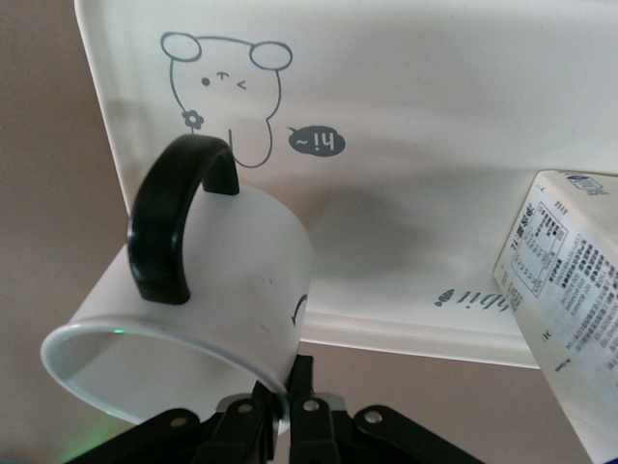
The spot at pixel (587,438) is 100 mm above the table.
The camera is 182 mm above the table.
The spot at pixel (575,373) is 80 mm above the table.
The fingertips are 86 mm off the table.
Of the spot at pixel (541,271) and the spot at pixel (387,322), the spot at pixel (387,322) is lower.
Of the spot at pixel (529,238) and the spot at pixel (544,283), the spot at pixel (544,283) is higher.
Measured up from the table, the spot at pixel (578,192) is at 24 mm.
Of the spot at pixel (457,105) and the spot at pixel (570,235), the spot at pixel (570,235) is higher.
